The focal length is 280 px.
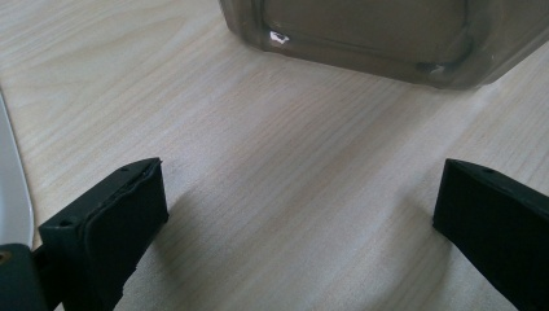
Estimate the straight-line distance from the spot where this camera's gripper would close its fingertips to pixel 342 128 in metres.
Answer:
0.026

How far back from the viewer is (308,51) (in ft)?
0.439

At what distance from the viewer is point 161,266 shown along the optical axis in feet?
0.309

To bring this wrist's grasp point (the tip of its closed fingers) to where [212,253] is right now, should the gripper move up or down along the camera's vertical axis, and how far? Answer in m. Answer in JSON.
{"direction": "down", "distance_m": 0.026}

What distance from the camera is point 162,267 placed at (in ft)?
0.308

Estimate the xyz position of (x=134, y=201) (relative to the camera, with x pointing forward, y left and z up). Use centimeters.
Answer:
(7.0, 3.5, -1.1)

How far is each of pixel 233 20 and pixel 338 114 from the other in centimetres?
7.4

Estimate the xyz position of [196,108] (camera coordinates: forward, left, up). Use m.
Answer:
(0.121, 0.034, 0.020)

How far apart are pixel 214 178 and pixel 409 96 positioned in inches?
3.58

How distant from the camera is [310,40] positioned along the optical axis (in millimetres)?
136

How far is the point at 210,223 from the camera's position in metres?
0.100

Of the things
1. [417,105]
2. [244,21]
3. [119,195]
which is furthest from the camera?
[244,21]

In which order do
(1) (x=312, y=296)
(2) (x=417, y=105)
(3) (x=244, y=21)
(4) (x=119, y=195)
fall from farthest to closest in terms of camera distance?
(3) (x=244, y=21) > (2) (x=417, y=105) > (1) (x=312, y=296) > (4) (x=119, y=195)

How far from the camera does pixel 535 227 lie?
0.060 metres

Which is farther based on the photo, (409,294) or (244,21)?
(244,21)

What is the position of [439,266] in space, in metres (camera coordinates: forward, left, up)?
(0.094, -0.056, -0.037)

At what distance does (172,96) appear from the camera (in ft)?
0.405

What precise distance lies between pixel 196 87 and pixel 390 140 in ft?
0.284

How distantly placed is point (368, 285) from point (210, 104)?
92 mm

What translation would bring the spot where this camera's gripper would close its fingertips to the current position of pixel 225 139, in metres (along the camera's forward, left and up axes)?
(0.001, 0.029, 0.014)

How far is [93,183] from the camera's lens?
4.11 inches

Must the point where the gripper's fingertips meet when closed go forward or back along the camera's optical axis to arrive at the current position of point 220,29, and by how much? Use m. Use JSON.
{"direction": "forward", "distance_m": 0.027}

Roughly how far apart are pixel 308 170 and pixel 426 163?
0.047 meters

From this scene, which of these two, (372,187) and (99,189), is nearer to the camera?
(99,189)

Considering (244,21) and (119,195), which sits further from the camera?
(244,21)

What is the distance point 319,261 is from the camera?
0.095 m

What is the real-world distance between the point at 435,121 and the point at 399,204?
42mm
